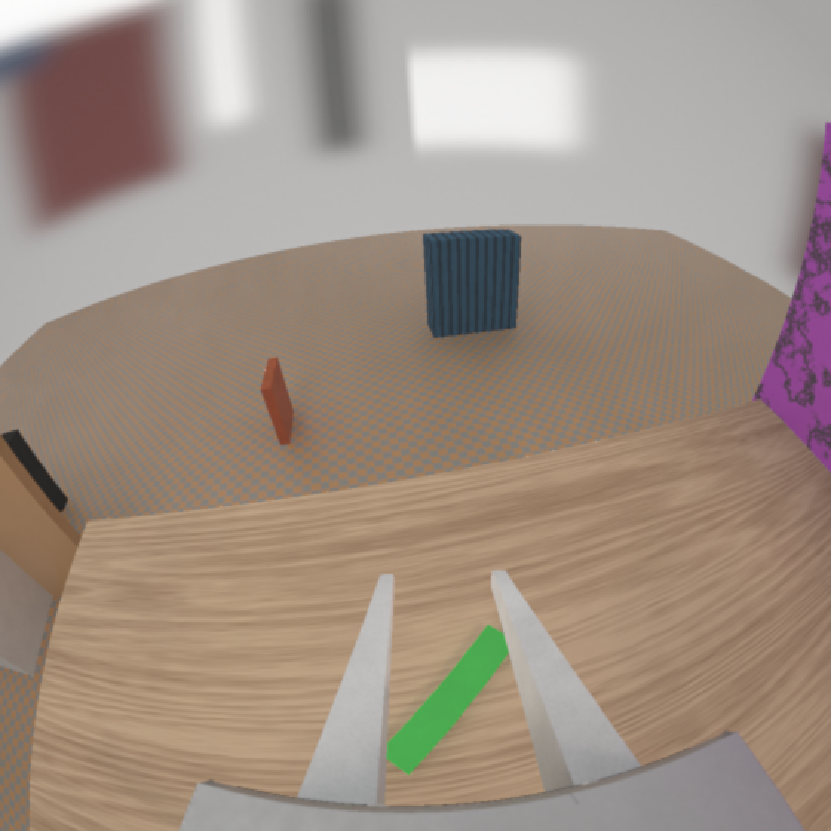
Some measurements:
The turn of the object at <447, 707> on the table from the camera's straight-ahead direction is 42 degrees.
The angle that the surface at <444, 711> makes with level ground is 0 degrees.
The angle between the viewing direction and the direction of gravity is 51 degrees.
